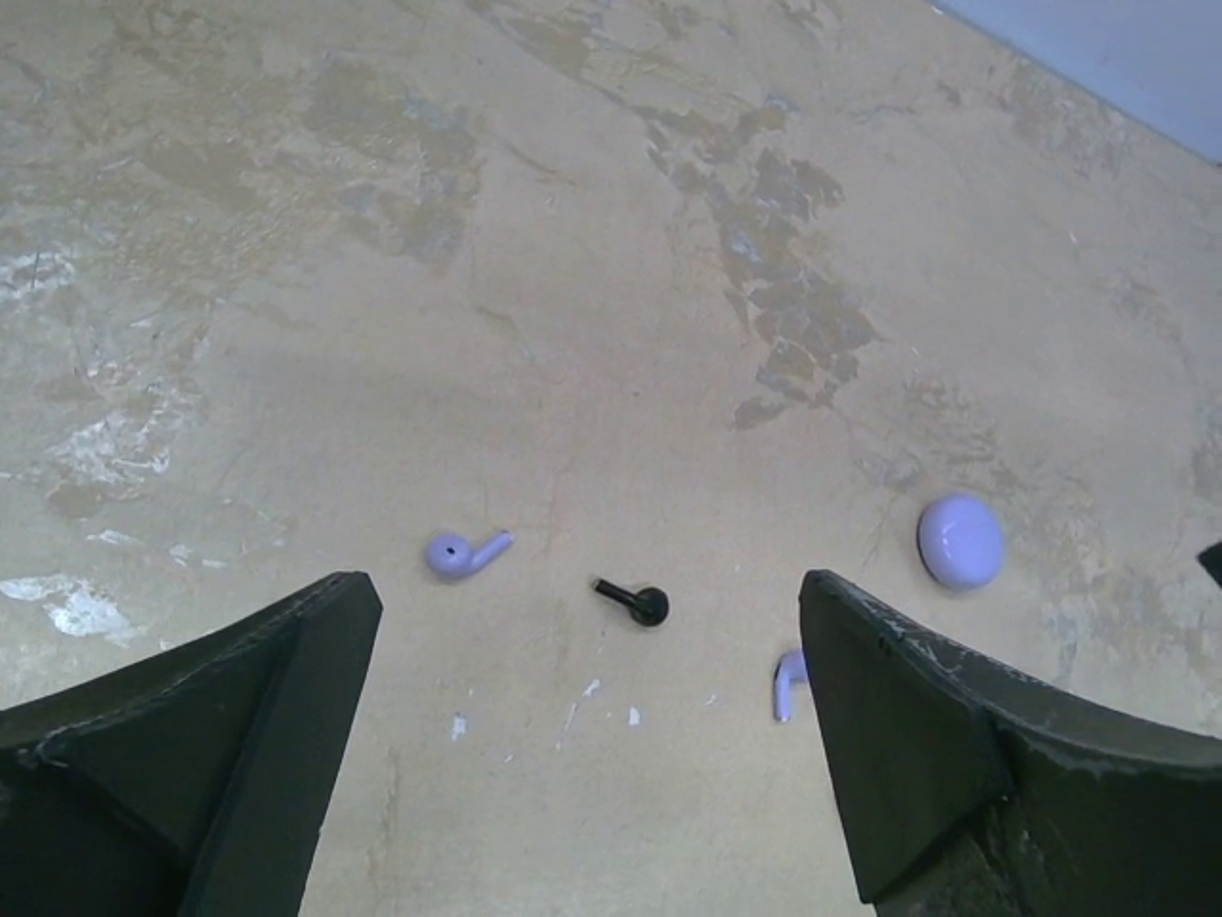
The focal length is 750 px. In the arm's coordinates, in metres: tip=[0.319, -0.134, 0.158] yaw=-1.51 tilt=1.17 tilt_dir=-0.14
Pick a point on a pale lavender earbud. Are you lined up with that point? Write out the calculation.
Pale lavender earbud: pixel (451, 558)
Where the gripper would land if lowered vertically: (428, 636)
Error right in the image ≈ 0.004 m
Error up in the image ≈ 0.027 m
Image right, in the arm's axes = (cos(yaw), sin(yaw)) = (cos(-1.51), sin(-1.51)) = (0.061, -0.998)
Image up, in the arm's axes = (-sin(yaw), cos(yaw)) = (0.998, 0.061)
Move = error right · image right + error up · image up = 0.004 · (0.061, -0.998) + 0.027 · (0.998, 0.061) = (0.027, -0.002) m
Target = tip + move = (0.319, -0.134) + (0.027, -0.002) = (0.346, -0.136) m
Distance to move = √(0.027² + (-0.002)²) = 0.027 m
Lined up (within 0.02 m)? 0.027 ≥ 0.02, so no
